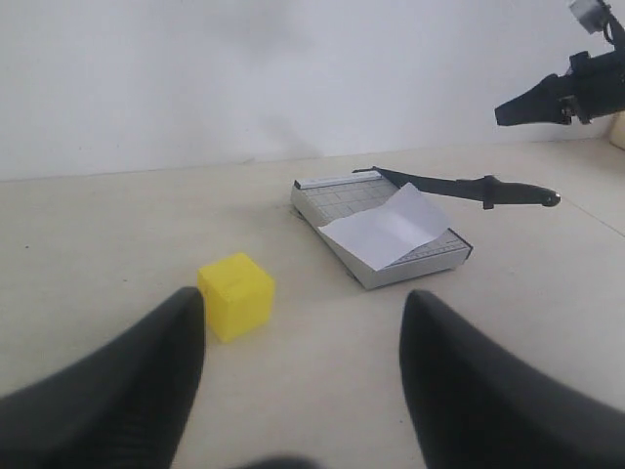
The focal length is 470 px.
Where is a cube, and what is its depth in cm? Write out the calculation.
Pixel: (235, 296)
Endpoints: (223, 259), (252, 331)
Span in pixels = √((252 − 223)² + (331 − 259)²) = 78 px
True span ≈ 8.7 cm
Distance from the camera = focal length × true span / span in pixels = 470 × 8.7 / 78 = 52.4 cm
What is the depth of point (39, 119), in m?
0.665
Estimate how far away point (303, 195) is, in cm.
72.8
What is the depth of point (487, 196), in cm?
64.4
